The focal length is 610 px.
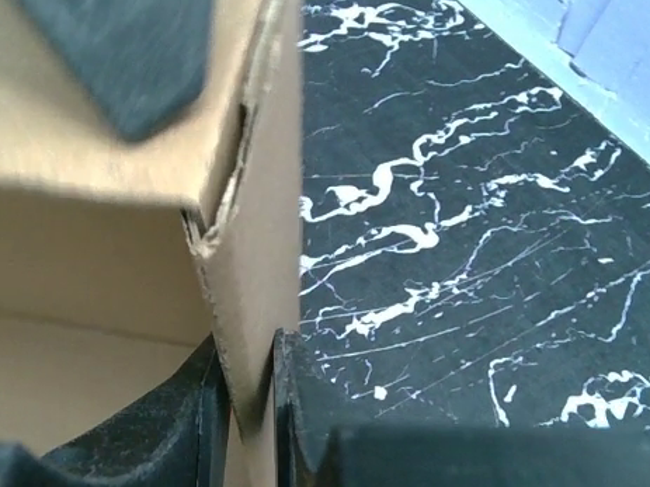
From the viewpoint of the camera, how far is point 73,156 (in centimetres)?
7.4

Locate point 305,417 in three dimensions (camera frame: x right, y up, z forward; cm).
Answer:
(-0.3, -2.5, 8.8)

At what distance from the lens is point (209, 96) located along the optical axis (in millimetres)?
78

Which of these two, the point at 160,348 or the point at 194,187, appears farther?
the point at 160,348

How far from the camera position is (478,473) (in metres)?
0.033

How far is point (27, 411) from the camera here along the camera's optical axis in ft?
0.737

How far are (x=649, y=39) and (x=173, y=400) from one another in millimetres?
434

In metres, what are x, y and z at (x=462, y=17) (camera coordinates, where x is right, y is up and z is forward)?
(0.107, 0.177, 0.493)

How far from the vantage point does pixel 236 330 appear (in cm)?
9.9

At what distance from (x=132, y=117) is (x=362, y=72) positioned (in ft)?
1.241

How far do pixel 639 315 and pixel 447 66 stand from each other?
0.711 ft

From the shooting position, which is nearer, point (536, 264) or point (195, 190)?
point (195, 190)

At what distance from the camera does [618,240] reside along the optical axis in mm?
372

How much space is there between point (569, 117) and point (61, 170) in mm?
423

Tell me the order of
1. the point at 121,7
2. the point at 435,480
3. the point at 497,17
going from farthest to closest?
the point at 497,17, the point at 121,7, the point at 435,480

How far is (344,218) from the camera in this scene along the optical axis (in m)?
0.349

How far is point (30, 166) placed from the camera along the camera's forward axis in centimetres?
7.3

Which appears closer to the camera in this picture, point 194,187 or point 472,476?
point 472,476

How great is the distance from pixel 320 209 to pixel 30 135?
10.94 inches

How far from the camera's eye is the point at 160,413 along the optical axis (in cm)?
8.9

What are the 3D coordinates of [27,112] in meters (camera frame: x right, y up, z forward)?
(-0.038, 0.017, 0.077)

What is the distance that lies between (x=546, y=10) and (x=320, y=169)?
237 mm

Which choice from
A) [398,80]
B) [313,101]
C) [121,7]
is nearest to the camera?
[121,7]
